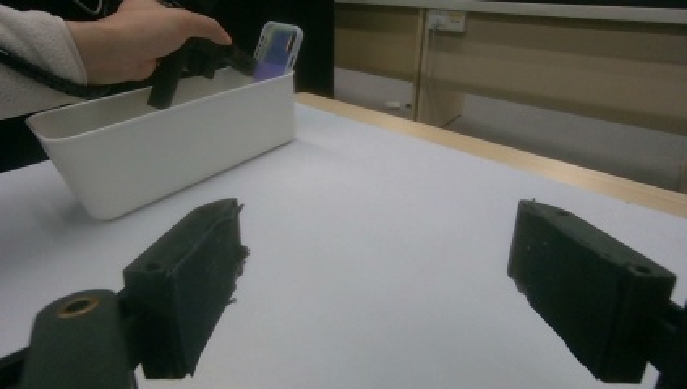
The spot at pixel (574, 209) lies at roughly 34.4 centimeters from the camera.
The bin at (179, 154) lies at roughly 36.8 centimeters from the camera.
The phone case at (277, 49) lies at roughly 44.9 centimeters from the camera.
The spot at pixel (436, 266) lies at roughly 28.9 centimeters from the camera.
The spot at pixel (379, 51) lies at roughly 182.4 centimeters from the camera.
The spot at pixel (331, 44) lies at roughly 145.8 centimeters from the camera.
